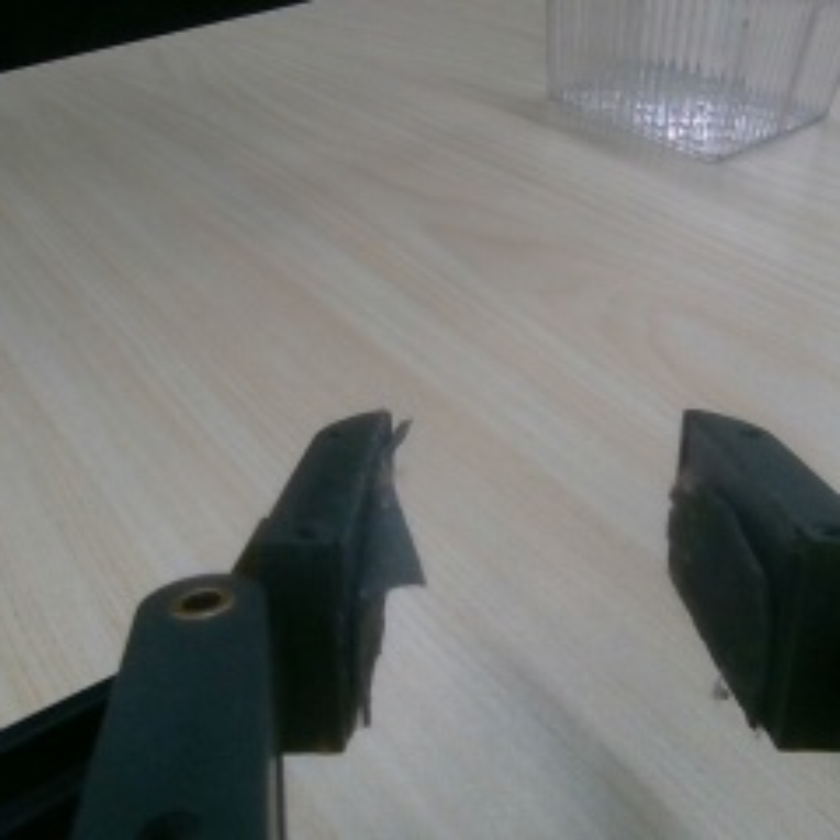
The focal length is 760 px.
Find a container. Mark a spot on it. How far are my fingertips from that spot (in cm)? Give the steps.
Where the fingertips would meet: at (527, 478), depth: about 11.2 cm
Container: at (705, 57), depth: about 27.2 cm
Ahead = object depth - fingertip depth = 27.2 - 11.2 = 16.0 cm
Right of the fingertips: about 7.7 cm
Down from the fingertips: about -14.0 cm
Straight-line distance = sqrt(ahead^2 + right^2 + down^2) = sqrt(16.0^2 + 7.7^2 + (-14.0)^2) = 22.6 cm
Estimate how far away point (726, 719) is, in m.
0.133
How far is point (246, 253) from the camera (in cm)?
25.1
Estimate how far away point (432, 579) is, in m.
0.156
